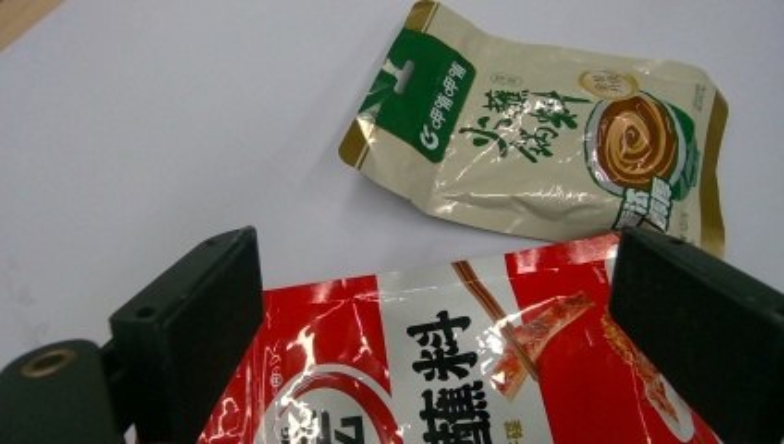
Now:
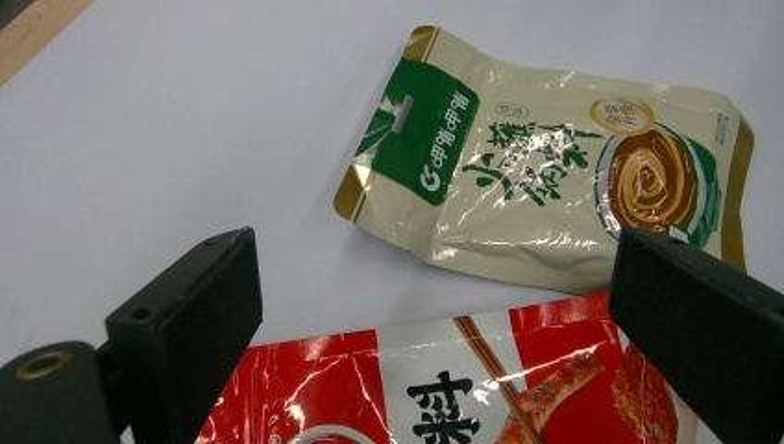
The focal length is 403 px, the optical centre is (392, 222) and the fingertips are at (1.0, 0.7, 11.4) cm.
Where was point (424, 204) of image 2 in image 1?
[424, 160]
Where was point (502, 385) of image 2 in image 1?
[499, 323]
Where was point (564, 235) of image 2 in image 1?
[556, 188]
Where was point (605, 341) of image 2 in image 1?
[595, 281]
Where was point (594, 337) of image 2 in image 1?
[585, 278]
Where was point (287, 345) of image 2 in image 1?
[289, 290]
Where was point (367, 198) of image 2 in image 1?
[370, 150]
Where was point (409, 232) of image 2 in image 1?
[410, 183]
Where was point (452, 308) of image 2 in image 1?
[450, 253]
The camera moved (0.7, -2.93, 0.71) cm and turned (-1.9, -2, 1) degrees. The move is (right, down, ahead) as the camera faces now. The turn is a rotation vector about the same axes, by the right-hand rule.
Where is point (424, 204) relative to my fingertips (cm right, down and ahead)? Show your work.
Match in image 1: (424, 160)
Lens distortion: small
Corrected for the turn = (424, 160) rotated by (1.9, 2, -1) degrees = (437, 145)
Disparity in y = 145 − 204 = -59 px
Pixels from centre = 145 − 222 = -77 px
Depth = (focal length × move down − pixels from centre × move ahead) / disparity = (403 × (-2.93) − (-77) × 0.71) / (-59) = (-1180.79 − (-54.67)) / (-59) = -1126.12 / (-59) = 19.1 cm
Right of the camera = (x − centre x) × depth / focal length = (424 − 392) × 19.1 / 403 = 1.5 cm
Down from the camera = (y − centre y) × depth / focal length = (204 − 222) × 19.1 / 403 = -0.9 cm
Offset = (right, down, depth) − fingertips = (1.5, -0.9, 19.1) − (1.0, 0.7, 11.4) = (0.5, -1.6, 7.7) cm
Would the fingertips close on that exact spot? no
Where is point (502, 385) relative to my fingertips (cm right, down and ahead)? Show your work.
Match in image 1: (499, 323)
Lens distortion: small
Corrected for the turn = (499, 323) rotated by (1.9, 2, -1) degrees = (515, 308)
Disparity in y = 308 − 385 = -77 px
Pixels from centre = 308 − 222 = 86 px
Depth = (focal length × move down − pixels from centre × move ahead) / disparity = (403 × (-2.93) − 86 × 0.71) / (-77) = (-1180.79 − 61.06) / (-77) = -1241.85 / (-77) = 16.1 cm
Right of the camera = (x − centre x) × depth / focal length = (502 − 392) × 16.1 / 403 = 4.4 cm
Down from the camera = (y − centre y) × depth / focal length = (385 − 222) × 16.1 / 403 = 6.5 cm
Offset = (right, down, depth) − fingertips = (4.4, 6.5, 16.1) − (1.0, 0.7, 11.4) = (3.4, 5.8, 4.7) cm
Would the fingertips close on that exact spot? no
